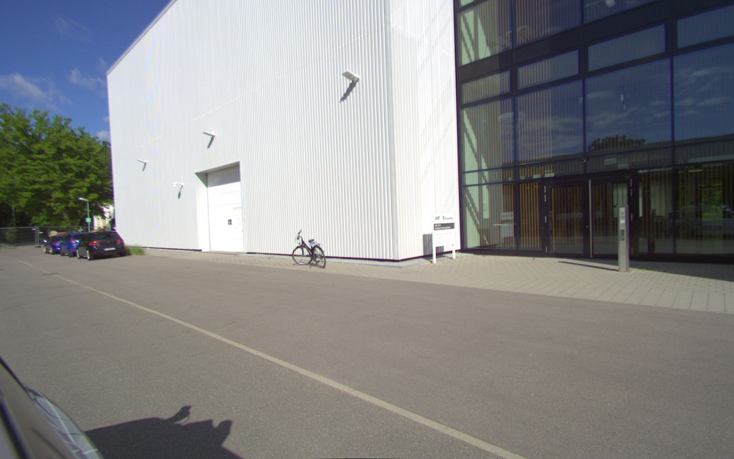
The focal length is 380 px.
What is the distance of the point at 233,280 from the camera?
10.6 meters

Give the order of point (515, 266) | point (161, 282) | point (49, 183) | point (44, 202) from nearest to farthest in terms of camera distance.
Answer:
1. point (515, 266)
2. point (161, 282)
3. point (49, 183)
4. point (44, 202)

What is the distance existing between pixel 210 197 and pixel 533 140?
55.9ft

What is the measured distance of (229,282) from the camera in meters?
10.3

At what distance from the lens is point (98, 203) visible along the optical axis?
1804 inches

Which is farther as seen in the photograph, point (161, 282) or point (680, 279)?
point (161, 282)

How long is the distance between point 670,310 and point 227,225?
18.9 meters

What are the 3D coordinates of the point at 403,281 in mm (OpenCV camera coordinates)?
(999, 1211, 8933)

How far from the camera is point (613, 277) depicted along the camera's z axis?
8233 mm

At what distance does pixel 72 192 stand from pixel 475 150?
50.0 meters

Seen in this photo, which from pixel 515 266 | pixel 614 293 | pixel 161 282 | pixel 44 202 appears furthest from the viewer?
pixel 44 202

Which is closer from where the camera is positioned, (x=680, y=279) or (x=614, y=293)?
(x=614, y=293)

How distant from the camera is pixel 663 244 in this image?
1034cm

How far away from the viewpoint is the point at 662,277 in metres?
8.09

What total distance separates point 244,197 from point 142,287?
8014 millimetres

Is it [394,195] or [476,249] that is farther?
[476,249]

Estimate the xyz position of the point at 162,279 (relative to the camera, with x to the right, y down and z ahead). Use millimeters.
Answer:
(-6207, 1565, 11884)

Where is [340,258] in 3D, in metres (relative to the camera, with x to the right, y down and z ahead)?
(-0.73, 1.06, 13.67)

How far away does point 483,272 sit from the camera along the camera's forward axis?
383 inches

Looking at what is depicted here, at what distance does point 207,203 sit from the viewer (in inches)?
866

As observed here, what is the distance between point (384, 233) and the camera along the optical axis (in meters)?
12.1

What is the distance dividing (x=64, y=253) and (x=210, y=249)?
34.9 feet

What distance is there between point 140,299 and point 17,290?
16.9ft
